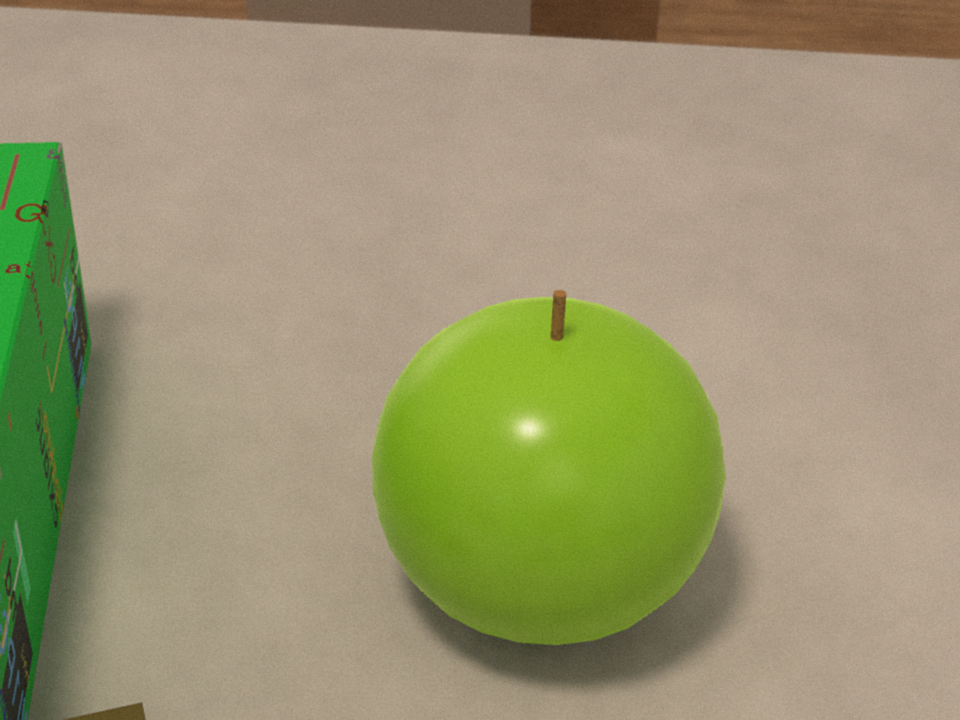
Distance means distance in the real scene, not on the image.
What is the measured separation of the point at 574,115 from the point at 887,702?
0.257m

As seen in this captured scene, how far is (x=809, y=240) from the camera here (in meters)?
0.457

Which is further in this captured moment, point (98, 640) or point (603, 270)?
point (603, 270)

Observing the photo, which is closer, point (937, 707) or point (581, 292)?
point (937, 707)

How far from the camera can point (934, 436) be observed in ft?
1.262

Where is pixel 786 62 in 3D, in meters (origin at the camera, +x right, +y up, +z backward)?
(0.109, 0.106, -0.553)

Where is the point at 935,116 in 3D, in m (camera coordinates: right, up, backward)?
(0.153, 0.082, -0.523)

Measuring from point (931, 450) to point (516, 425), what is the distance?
0.459ft

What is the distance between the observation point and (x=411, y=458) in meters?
0.296

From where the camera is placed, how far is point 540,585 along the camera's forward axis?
29.0 centimetres

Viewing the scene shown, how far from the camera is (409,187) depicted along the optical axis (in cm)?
47.5

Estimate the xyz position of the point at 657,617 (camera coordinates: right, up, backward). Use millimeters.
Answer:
(38, -55, -332)

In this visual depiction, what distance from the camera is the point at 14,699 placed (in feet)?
0.960

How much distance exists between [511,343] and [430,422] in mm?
22

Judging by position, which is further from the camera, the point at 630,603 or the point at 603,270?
the point at 603,270

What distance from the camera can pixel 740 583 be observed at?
1.119 feet

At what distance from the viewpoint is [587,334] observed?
0.988 ft

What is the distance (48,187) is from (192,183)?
0.403 feet

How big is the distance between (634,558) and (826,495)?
0.301ft

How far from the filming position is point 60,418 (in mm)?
354

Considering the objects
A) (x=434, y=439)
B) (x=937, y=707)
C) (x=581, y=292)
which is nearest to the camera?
(x=434, y=439)

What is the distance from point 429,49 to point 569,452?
0.984ft

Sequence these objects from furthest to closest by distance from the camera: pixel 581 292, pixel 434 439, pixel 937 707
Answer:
pixel 581 292, pixel 937 707, pixel 434 439
